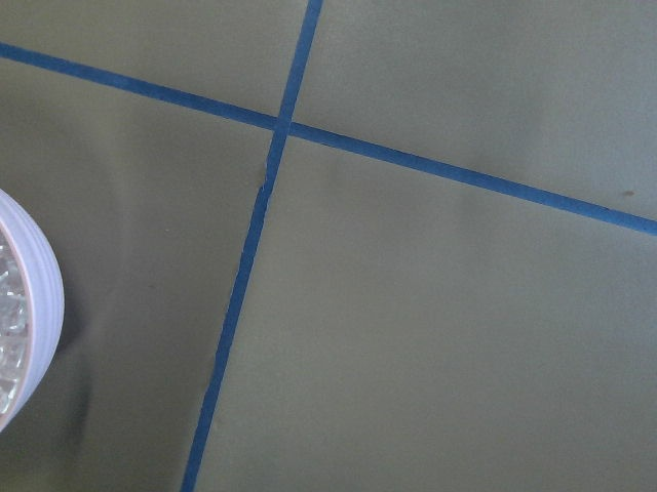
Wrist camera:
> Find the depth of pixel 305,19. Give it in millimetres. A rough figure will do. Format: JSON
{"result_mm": 340}
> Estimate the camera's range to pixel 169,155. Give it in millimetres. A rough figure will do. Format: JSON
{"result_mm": 345}
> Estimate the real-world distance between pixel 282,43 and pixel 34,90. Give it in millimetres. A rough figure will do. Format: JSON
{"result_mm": 182}
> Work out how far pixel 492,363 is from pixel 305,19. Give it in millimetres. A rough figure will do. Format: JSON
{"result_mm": 288}
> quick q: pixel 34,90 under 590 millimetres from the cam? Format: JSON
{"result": true}
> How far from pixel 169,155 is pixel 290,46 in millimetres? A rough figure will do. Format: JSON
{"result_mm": 117}
